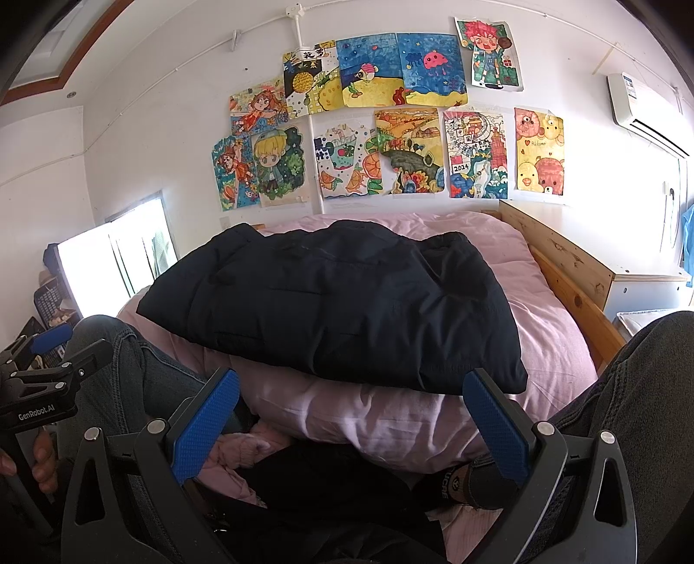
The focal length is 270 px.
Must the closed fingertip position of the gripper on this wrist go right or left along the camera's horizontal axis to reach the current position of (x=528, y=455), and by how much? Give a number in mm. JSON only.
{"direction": "right", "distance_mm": 51}

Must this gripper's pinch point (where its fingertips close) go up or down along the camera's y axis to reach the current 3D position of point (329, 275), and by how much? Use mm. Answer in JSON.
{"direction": "up", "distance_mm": 54}

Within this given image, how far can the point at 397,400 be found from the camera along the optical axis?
11.25 inches

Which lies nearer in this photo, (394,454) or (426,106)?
(394,454)

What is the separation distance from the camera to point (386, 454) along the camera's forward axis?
0.950 feet

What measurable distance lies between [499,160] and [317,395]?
3.488ft

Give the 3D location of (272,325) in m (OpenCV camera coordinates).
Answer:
(-0.083, 0.036, 0.280)

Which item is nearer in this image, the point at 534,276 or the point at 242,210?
the point at 534,276

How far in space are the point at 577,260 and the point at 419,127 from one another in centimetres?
77.4

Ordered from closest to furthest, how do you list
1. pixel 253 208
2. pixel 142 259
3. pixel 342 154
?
pixel 342 154 → pixel 253 208 → pixel 142 259

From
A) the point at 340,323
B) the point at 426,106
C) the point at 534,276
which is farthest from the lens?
the point at 426,106

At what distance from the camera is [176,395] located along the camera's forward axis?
12.71 inches

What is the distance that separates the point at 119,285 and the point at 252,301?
226.3cm

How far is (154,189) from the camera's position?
1.242 metres

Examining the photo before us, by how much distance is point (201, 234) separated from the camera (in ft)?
4.351

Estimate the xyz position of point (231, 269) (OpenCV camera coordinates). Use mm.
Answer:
(-165, -31, 349)

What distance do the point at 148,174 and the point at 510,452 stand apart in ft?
6.242

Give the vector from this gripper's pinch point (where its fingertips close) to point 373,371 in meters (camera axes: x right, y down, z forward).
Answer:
(0.021, 0.039, 0.116)

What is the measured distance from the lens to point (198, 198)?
122.1 cm

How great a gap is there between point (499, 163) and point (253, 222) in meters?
1.145

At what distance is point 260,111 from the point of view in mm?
945

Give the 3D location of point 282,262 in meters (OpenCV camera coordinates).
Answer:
(-0.086, -0.038, 0.338)

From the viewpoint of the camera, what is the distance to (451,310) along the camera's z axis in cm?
26.3

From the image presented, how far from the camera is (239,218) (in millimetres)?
1227

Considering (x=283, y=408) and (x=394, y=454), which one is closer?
(x=394, y=454)

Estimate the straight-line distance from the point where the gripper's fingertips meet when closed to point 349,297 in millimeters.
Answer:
154

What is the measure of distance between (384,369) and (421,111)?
3.307 ft
